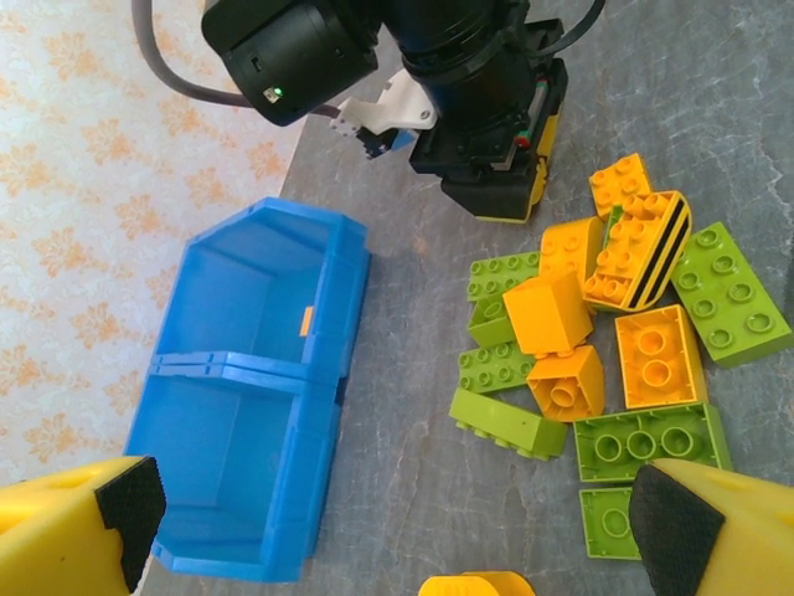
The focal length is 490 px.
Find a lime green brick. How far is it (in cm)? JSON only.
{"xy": [604, 505], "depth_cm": 24.2}
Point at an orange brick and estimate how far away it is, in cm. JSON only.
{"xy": [566, 384], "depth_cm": 26.8}
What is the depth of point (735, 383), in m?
0.229
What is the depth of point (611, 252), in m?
0.256
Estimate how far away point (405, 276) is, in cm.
43.8
